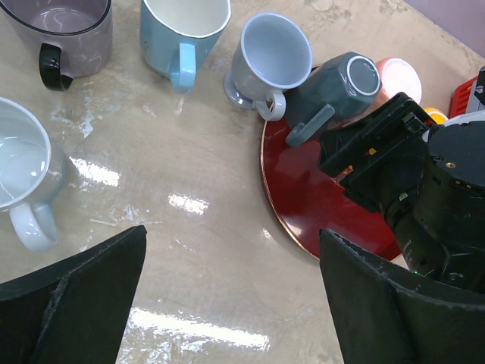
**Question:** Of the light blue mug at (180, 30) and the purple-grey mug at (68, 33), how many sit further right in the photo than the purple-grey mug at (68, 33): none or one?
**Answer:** one

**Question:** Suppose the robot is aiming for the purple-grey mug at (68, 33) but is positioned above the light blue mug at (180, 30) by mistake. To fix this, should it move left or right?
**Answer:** left

